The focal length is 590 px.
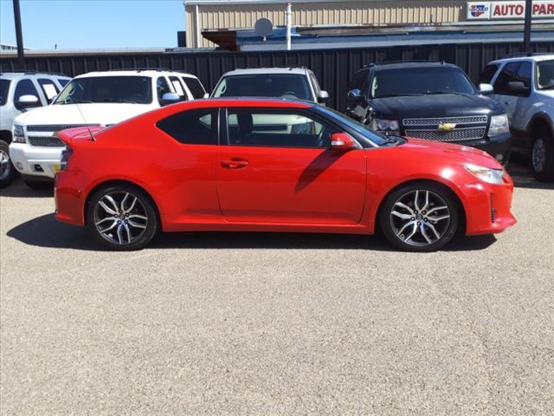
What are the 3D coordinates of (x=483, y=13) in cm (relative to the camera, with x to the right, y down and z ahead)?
(996, -937, 2872)

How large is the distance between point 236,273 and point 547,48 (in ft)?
43.5

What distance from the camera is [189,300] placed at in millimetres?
4648

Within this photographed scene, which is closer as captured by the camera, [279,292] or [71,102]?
[279,292]

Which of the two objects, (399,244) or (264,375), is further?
(399,244)

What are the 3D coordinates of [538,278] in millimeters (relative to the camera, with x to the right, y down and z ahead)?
(2185, 586, 4965)

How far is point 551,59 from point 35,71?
9.83 metres

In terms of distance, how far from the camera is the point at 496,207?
18.7 feet

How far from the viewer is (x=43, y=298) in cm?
478

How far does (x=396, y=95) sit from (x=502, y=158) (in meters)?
1.99

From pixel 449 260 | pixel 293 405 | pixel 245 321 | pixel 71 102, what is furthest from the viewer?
pixel 71 102

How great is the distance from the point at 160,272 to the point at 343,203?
1848 millimetres

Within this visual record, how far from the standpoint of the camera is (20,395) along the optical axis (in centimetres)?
334

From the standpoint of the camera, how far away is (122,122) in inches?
244

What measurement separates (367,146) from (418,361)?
271 centimetres

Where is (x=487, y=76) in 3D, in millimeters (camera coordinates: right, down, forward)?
(4304, -2677, 12156)

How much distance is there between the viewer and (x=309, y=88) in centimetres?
949

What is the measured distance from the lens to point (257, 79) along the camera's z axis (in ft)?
32.0

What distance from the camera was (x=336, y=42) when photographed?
704 inches

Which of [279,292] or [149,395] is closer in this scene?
[149,395]

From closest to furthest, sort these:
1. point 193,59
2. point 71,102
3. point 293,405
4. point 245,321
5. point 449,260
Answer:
point 293,405, point 245,321, point 449,260, point 71,102, point 193,59

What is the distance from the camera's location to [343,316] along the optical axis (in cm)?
427

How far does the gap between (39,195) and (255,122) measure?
493cm
